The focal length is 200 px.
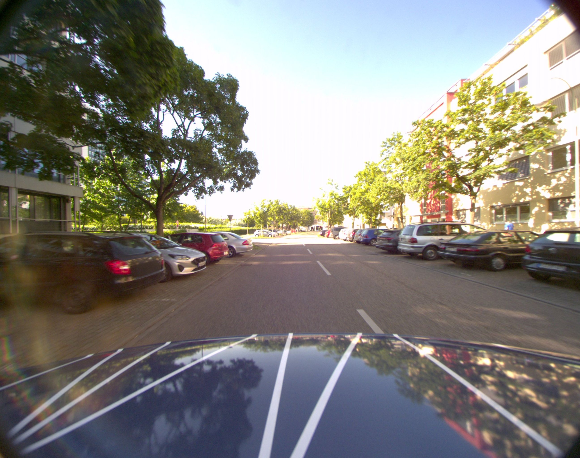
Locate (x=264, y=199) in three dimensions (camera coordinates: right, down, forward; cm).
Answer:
(-450, -532, 3438)

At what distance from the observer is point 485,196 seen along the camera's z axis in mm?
18390

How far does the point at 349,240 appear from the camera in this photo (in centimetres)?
2258

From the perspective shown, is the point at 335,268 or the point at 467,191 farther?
the point at 467,191

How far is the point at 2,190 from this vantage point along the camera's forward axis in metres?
13.1

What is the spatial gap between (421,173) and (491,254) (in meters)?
10.3

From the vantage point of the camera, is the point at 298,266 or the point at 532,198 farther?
the point at 532,198

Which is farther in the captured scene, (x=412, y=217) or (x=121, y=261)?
(x=412, y=217)

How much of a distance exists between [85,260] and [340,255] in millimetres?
10904

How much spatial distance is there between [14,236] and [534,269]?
24.7 meters

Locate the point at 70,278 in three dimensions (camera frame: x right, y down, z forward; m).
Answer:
(-3.91, 0.84, 3.61)

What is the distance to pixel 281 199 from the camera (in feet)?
204

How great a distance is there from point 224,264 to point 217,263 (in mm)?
389

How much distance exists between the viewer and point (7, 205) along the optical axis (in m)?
13.7

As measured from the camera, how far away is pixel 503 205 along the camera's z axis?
17.0 m

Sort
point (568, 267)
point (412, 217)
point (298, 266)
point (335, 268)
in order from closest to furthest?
point (568, 267) → point (335, 268) → point (298, 266) → point (412, 217)

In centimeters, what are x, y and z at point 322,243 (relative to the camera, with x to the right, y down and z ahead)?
(351, 135, 2258)

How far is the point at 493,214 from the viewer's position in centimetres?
1795

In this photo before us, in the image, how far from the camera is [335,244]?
20189 millimetres

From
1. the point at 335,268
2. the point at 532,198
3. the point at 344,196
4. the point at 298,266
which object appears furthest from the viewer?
the point at 344,196

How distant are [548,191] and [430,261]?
12943 mm

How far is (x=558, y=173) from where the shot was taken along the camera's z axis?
13336mm

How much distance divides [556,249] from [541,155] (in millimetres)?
15627
